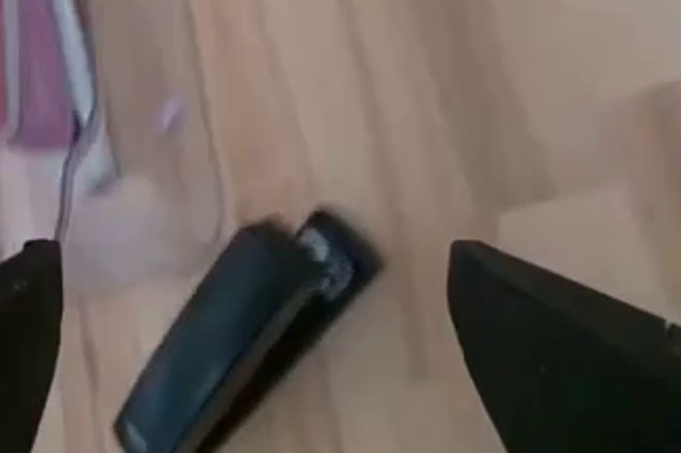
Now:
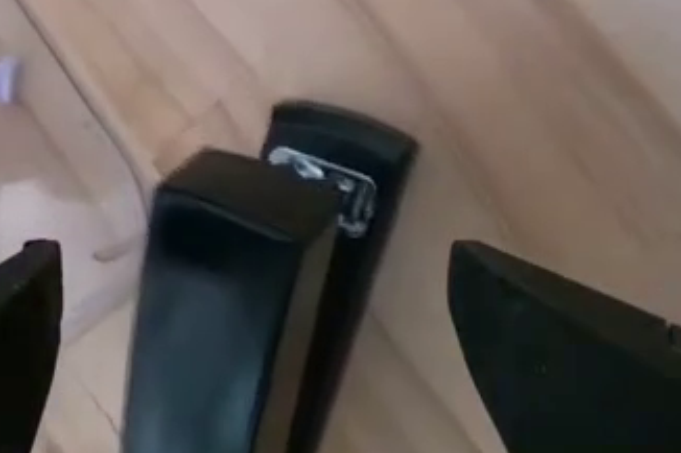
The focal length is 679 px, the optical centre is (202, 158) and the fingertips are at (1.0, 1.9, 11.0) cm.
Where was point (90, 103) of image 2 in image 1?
[213, 152]
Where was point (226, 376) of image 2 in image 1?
[210, 359]
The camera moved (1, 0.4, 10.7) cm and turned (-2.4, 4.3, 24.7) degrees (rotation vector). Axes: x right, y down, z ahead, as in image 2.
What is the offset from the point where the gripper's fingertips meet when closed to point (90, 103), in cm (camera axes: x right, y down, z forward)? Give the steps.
Same point in image 1: (213, 152)
Lens distortion: small
Without the rotation = (213, 152) rotated by (2.4, -4.3, -24.7) degrees = (154, 131)
Parallax in x = 154 - 90 = 64 px
Pixels from centre = 154 - 202 = -48 px
Depth = (focal length × move right - pixels from centre × move ahead) / parallax = (679 × 1 - (-48) × 10.7) / 64 = (679 - (-513.6)) / 64 = 1192.6 / 64 = 18.6 cm
Right of the camera = (x - centre x) × depth / focal length = (90 - 202) × 18.6 / 679 = -3.1 cm
Down from the camera = (y - centre y) × depth / focal length = (103 - 158) × 18.6 / 679 = -1.5 cm
From the fingertips = (right, down, depth) - fingertips = (-3.1, -1.5, 18.6) - (1.0, 1.9, 11.0) = (-4.1, -3.4, 7.6) cm
Between the fingers? no
